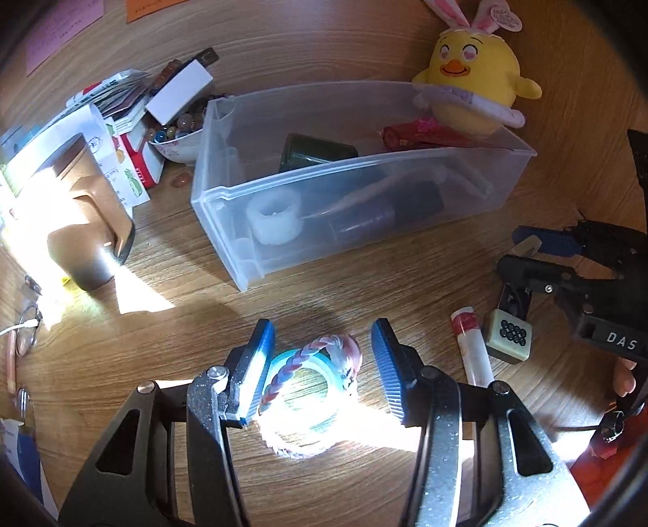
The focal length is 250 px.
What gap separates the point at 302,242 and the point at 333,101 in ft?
0.560

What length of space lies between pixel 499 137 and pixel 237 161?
0.867 ft

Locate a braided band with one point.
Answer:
(300, 357)

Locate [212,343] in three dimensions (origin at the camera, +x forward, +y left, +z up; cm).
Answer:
(13.6, 6.8, -4.9)

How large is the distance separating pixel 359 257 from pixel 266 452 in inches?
5.37

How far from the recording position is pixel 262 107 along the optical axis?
0.657 feet

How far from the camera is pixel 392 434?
0.344 feet

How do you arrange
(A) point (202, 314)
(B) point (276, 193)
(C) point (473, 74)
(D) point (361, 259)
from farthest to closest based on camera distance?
1. (C) point (473, 74)
2. (D) point (361, 259)
3. (A) point (202, 314)
4. (B) point (276, 193)

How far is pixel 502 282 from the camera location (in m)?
0.155

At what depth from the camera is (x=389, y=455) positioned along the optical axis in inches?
3.85

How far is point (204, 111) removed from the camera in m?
0.205

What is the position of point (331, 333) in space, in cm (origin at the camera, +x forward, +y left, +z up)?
(14.0, -0.4, -4.0)

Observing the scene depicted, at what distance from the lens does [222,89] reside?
247 millimetres

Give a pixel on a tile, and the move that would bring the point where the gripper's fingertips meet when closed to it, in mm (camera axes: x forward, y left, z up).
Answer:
(508, 339), offset (-16, -111, -11)

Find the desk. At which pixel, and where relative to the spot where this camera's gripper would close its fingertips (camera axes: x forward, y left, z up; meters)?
(365, 284), offset (0.028, -0.026, 0.021)

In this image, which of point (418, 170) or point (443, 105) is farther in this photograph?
point (443, 105)

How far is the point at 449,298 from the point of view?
150 millimetres

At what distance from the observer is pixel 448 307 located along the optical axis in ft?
0.482

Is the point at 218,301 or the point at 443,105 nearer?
the point at 218,301

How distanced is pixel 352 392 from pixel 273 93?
0.245 m
